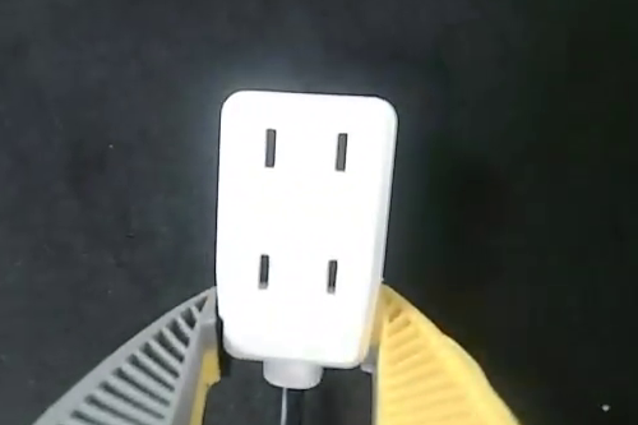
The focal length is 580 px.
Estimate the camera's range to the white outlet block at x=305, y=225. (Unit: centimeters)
That's 10.3 centimeters.
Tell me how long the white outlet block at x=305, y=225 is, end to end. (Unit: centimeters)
Around 4.9 centimeters, longest side.
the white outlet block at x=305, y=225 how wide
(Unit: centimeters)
Somewhere near 3.0 centimeters.
